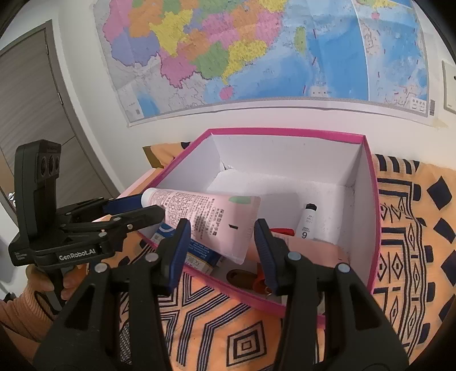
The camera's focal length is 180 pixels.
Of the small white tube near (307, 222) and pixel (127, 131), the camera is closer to the small white tube near (307, 222).
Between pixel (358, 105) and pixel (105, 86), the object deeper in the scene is pixel (105, 86).
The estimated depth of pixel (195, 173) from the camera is 0.33 meters.
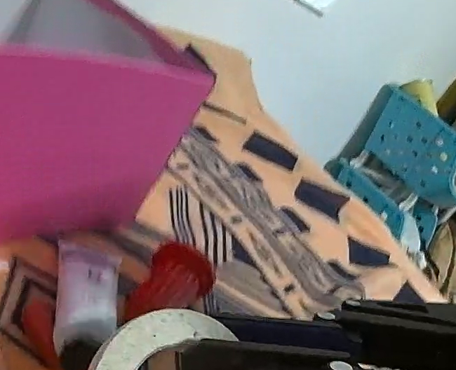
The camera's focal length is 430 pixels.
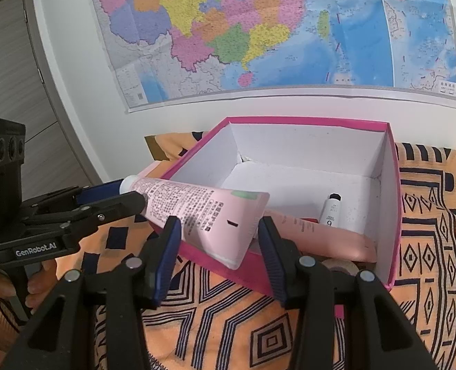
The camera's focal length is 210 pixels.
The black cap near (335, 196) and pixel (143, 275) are 0.28 meters apart.
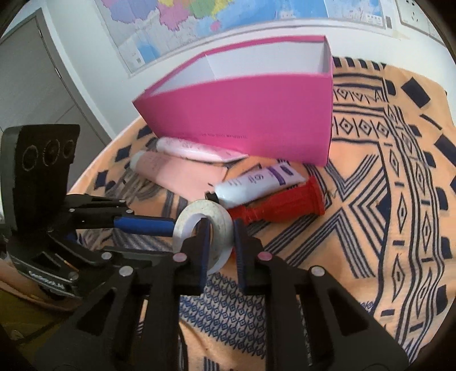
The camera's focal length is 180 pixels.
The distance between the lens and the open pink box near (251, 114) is 0.17 meters.
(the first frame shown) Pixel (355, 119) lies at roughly 0.22 meters from the camera.
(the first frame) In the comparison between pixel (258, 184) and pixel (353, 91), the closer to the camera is pixel (353, 91).
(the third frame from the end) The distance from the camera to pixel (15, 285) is 0.18 meters.
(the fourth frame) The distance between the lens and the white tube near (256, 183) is 0.16 meters.
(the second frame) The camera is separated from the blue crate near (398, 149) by 0.92 meters.
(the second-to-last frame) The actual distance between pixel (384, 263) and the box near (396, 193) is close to 0.07 meters.
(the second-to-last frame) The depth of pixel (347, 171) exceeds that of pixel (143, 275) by 0.25 meters.
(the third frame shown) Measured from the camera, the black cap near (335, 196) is 0.28 meters away.
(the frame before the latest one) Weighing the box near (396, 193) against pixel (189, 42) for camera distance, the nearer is the box near (396, 193).
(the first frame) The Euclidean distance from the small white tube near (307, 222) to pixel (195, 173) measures 0.22 meters.
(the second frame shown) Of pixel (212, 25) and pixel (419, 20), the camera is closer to pixel (212, 25).
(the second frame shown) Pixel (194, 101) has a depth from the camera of 0.22 meters.
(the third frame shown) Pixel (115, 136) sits 0.87 meters from the camera.
